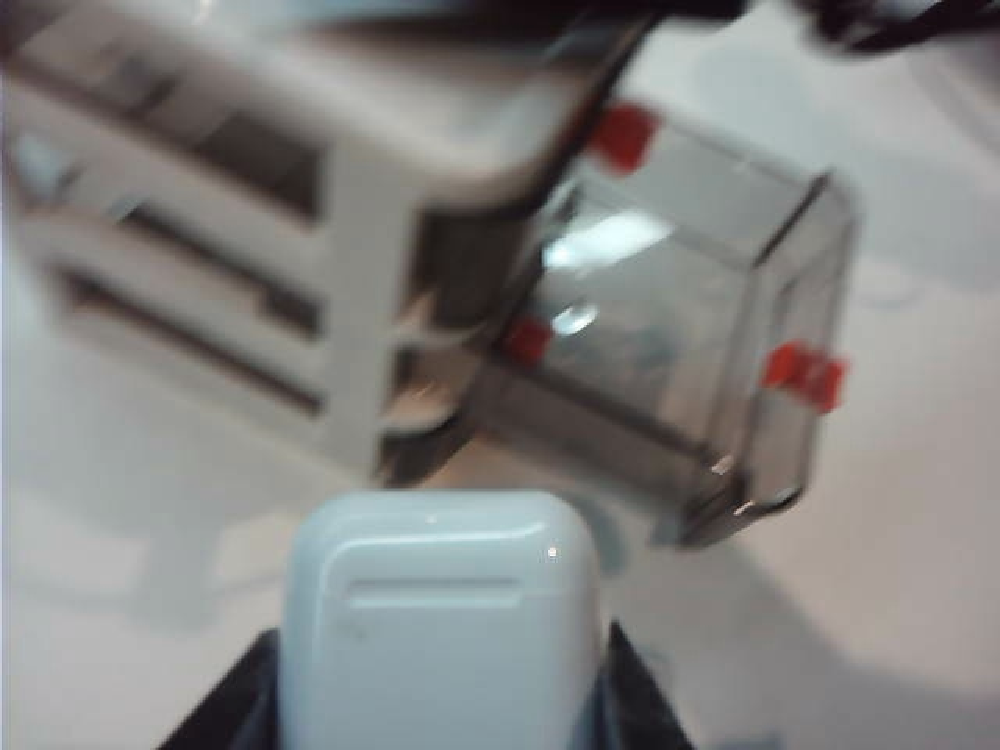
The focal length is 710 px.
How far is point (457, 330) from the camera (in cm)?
18.2
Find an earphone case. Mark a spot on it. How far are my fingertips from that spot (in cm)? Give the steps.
Where the fingertips would meet: pixel (443, 661), depth: about 9.5 cm
Earphone case: pixel (442, 625), depth: about 9.8 cm
Forward = object depth - fingertip depth = 9.8 - 9.5 = 0.3 cm
Right of the fingertips: about 0.0 cm
Down from the fingertips: about -0.3 cm
Total distance = sqrt(forward^2 + right^2 + down^2) = sqrt(0.3^2 + 0.0^2 + (-0.3)^2) = 0.4 cm
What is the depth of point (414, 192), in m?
0.14
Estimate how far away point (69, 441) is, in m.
0.24
